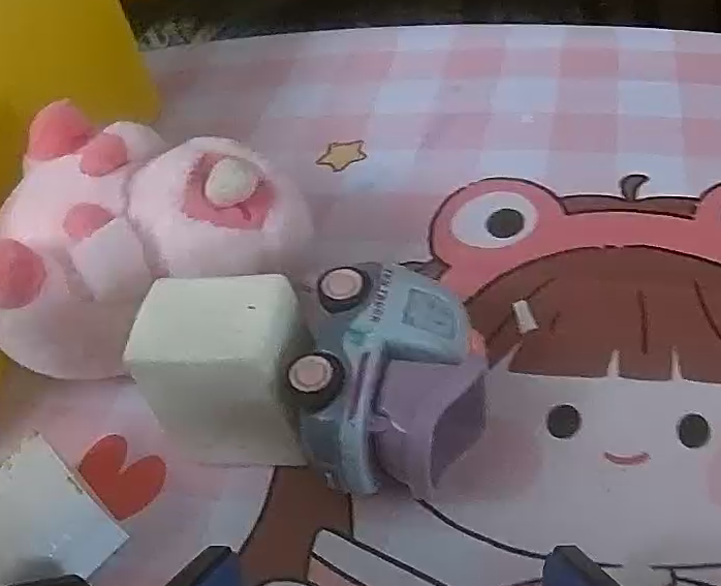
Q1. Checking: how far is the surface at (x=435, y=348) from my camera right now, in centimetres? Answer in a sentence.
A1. The surface at (x=435, y=348) has a depth from the camera of 19.3 centimetres.

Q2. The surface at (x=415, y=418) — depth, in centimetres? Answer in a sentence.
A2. From the viewpoint of this photo, the surface at (x=415, y=418) is 18.4 centimetres away.

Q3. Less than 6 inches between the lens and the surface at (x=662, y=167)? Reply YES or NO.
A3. NO

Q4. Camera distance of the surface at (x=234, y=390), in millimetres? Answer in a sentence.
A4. From the lens, the surface at (x=234, y=390) is about 191 millimetres away.

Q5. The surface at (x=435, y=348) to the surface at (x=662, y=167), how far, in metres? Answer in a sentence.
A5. The estimated distance from the surface at (x=662, y=167) to the surface at (x=435, y=348) is 0.136 metres.

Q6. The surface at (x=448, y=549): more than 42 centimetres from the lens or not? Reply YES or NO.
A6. NO

